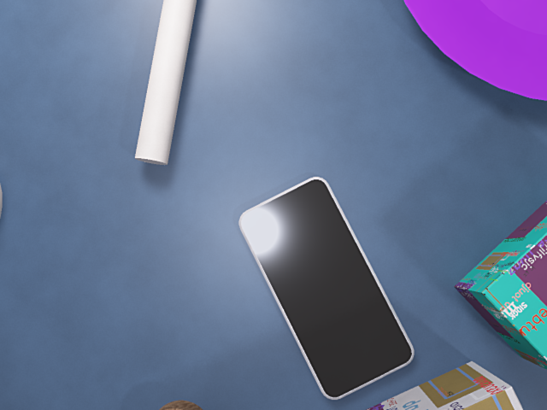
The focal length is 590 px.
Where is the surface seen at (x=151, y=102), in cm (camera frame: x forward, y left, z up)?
(44.3, 9.1, 7.7)

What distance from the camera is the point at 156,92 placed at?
0.443 metres

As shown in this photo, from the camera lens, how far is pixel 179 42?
448mm

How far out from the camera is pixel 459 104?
0.455 meters

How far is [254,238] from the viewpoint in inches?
17.58

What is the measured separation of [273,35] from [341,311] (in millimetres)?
219

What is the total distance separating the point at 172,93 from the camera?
0.446 m

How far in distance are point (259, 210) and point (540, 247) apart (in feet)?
0.638

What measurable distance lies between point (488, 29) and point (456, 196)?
5.05 inches

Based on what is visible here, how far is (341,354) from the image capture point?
0.436 metres

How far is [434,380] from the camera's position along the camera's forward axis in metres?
0.432

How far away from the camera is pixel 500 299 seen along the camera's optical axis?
370 millimetres

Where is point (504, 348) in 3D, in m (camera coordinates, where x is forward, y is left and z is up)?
(0.438, -0.170, -0.106)

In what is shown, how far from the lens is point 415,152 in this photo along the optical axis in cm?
45.3

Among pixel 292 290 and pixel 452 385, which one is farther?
pixel 292 290

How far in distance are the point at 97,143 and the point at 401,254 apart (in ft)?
0.824

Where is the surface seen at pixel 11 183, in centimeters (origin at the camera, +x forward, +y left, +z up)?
(46.9, 20.7, 1.7)

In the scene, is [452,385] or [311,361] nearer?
[452,385]

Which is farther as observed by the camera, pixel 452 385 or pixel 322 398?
pixel 322 398

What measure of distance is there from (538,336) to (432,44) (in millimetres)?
229

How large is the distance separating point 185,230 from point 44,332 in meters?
0.134
